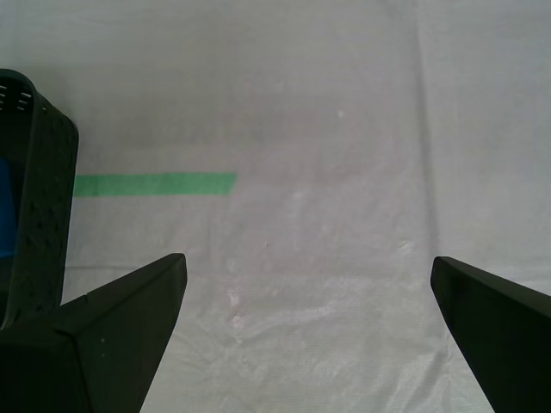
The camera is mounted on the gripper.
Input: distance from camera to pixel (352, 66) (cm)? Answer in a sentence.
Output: I'd say 34.2 cm.
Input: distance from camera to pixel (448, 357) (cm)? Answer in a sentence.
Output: I'd say 29.6 cm.
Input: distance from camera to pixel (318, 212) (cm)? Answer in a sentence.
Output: I'd say 31.9 cm.
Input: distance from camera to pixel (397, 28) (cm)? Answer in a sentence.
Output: I'd say 34.8 cm.
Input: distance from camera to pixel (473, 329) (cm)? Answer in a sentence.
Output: I'd say 8.7 cm.
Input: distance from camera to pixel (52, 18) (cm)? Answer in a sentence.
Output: I'd say 35.6 cm.
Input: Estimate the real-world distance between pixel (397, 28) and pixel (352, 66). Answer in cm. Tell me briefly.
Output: Approximately 6.5 cm.
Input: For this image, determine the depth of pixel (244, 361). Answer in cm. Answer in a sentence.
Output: Its depth is about 29.6 cm.
